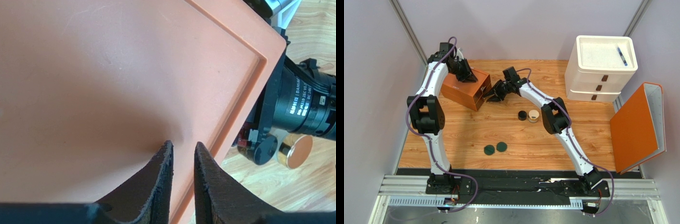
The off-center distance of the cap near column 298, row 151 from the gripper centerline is 160 mm to the right.
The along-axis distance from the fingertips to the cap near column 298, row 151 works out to 153 mm.
